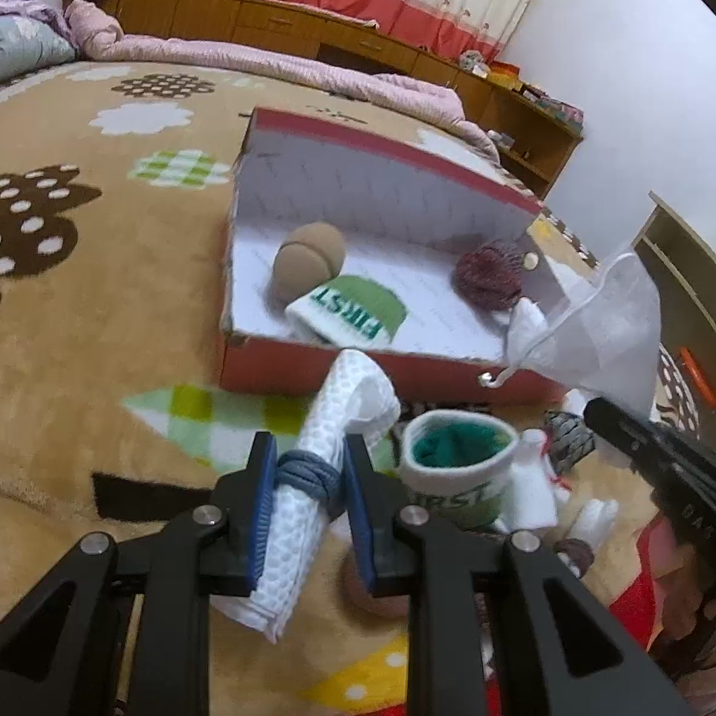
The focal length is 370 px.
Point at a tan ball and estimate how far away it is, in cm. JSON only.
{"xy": [311, 251], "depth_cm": 21.3}
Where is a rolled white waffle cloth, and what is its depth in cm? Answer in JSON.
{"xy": [348, 395], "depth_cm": 12.6}
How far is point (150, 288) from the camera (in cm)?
20.9
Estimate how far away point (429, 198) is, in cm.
28.2
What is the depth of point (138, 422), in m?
0.156
